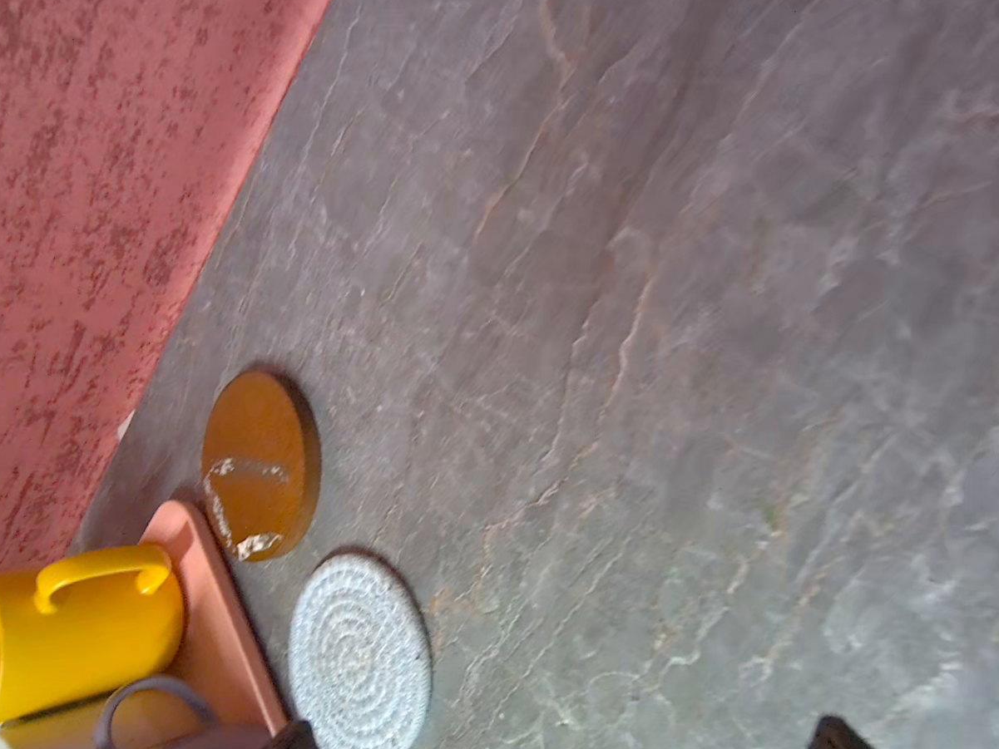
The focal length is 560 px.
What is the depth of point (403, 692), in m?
0.279
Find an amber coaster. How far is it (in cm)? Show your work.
Position in the image: (262, 442)
Edge pixels: (261, 372), (261, 560)
Size in the image = 560 − 372 = 188 px
Physical size ≈ 10.6 cm
Depth = focal length × physical size / size in the image = 560 × 10.6 / 188 = 31.6 cm
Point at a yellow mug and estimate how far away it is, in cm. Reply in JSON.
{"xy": [74, 629], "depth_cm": 33.2}
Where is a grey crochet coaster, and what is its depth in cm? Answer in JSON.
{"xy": [357, 643], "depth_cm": 29.7}
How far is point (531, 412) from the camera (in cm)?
25.0
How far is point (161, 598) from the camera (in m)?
0.375
